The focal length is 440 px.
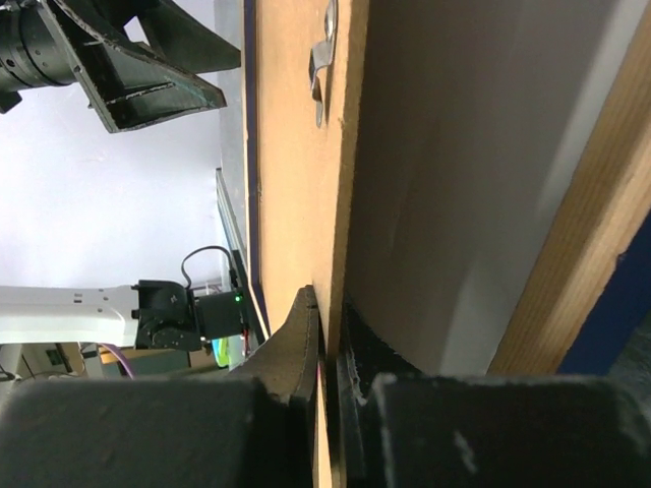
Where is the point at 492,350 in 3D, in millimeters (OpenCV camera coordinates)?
(50, 32, 129)

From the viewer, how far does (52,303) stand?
1.652ft

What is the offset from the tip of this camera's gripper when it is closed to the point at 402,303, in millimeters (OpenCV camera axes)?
(30, 7, 34)

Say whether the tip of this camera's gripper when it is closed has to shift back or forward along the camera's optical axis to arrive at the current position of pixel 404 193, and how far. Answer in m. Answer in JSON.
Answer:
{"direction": "forward", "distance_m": 0.021}

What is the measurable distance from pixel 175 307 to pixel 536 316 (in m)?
0.519

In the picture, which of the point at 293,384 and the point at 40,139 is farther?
the point at 40,139

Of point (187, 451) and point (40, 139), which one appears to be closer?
point (187, 451)

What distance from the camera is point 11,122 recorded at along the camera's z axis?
65.9cm

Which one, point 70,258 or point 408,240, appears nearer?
point 408,240

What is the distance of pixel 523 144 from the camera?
4.34 inches

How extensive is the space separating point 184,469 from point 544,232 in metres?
0.102

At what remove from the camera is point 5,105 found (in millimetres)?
375

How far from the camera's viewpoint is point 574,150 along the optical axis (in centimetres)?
9.6

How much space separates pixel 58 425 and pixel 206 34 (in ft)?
1.277

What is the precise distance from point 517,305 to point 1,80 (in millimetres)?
403

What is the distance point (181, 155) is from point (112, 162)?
113 millimetres

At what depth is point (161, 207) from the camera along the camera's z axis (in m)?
0.834

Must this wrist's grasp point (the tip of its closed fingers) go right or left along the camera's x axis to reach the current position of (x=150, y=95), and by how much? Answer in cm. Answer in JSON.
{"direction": "left", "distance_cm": 12.9}

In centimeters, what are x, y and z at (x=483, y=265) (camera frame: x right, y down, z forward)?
(4.8, 0.7, 13.1)

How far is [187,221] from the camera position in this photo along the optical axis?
0.873 m

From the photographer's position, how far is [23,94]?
64.1 cm

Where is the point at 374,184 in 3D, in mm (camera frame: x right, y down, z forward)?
(22, -26, 190)

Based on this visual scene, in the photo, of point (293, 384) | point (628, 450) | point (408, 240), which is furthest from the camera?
point (408, 240)

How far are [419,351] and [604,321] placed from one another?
0.293 ft

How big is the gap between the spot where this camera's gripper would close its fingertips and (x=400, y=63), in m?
0.087

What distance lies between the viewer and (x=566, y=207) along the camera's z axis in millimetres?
98

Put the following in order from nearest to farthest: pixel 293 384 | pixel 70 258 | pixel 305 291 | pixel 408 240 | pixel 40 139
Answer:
1. pixel 293 384
2. pixel 305 291
3. pixel 408 240
4. pixel 40 139
5. pixel 70 258
